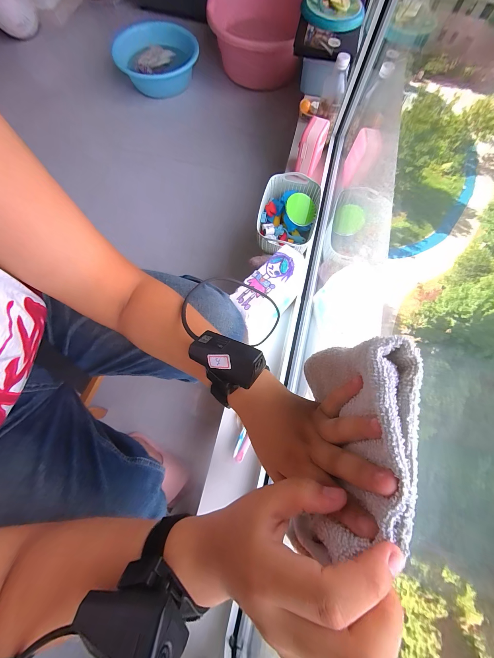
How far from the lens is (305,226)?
68.2cm

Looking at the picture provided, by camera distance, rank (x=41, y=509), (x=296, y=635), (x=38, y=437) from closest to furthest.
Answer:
(x=296, y=635), (x=41, y=509), (x=38, y=437)

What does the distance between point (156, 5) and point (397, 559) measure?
1.88 metres

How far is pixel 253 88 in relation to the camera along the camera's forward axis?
1046 millimetres

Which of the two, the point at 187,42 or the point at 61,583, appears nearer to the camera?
the point at 61,583

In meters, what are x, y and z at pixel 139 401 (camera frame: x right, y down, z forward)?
(-0.367, 0.247, 0.844)

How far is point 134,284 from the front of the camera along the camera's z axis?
11.58 inches

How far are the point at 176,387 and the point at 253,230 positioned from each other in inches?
33.48

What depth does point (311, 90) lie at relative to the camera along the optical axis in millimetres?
827

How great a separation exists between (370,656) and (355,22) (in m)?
1.25

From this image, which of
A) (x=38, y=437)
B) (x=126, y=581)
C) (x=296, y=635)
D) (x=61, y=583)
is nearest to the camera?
(x=296, y=635)

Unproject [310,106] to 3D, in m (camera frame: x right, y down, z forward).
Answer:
(0.210, -0.732, 0.815)

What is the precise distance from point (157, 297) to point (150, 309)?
19 mm

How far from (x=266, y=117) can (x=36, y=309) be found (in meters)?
1.21

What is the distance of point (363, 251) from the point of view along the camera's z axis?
70.4cm

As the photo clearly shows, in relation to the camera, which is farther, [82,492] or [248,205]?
[248,205]

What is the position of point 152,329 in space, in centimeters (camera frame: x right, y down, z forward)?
(-10.9, 0.1, 28.7)

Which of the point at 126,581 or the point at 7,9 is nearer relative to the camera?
the point at 126,581

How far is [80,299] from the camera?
0.891 feet

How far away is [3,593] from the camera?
202mm

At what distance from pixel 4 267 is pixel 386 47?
1093mm

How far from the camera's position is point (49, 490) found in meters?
0.31

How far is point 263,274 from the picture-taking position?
0.49 metres
